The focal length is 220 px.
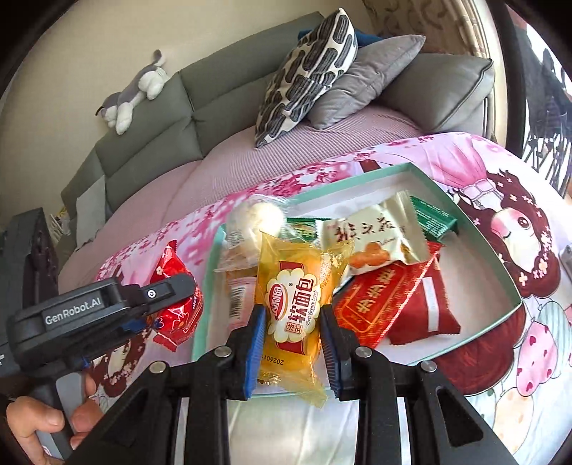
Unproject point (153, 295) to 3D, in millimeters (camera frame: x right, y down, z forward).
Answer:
(-83, 26, 114)

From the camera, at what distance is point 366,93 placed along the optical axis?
0.40 m

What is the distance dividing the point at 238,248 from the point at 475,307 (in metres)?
0.22

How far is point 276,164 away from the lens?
1.456 feet

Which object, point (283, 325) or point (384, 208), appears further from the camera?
point (384, 208)

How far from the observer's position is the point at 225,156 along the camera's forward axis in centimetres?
59.4

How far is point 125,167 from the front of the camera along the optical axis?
36.55 inches

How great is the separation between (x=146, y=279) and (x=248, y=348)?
0.36 meters

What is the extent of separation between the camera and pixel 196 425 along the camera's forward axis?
0.138ft

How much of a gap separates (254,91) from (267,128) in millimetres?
460

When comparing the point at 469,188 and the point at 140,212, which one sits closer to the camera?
the point at 469,188

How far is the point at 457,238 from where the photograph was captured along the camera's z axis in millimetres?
180

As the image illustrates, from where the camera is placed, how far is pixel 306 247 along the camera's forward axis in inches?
5.09

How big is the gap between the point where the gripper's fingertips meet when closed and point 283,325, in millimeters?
14

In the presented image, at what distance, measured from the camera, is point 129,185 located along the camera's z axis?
93.5cm

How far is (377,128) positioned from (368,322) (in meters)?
0.43

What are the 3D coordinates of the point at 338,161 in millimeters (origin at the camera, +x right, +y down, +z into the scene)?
(83, -157, 351)

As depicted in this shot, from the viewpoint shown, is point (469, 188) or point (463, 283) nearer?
point (463, 283)

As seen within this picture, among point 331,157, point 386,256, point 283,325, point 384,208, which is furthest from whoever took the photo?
point 331,157

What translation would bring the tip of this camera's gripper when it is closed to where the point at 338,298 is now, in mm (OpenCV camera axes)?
(40, 1, 49)

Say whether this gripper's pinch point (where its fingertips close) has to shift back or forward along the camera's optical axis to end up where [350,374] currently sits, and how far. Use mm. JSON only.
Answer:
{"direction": "back", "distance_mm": 60}

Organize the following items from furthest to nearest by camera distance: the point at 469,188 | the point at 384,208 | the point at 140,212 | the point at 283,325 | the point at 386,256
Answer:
the point at 140,212 → the point at 469,188 → the point at 384,208 → the point at 386,256 → the point at 283,325

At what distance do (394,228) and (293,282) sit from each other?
0.09 metres

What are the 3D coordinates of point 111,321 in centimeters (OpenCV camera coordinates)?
(-8.5, 3.3, 7.5)

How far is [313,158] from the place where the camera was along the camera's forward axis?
1.341 feet

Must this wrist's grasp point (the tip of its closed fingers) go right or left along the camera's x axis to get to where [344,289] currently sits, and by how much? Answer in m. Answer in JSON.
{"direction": "right", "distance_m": 0.045}

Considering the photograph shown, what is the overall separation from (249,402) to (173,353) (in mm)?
125
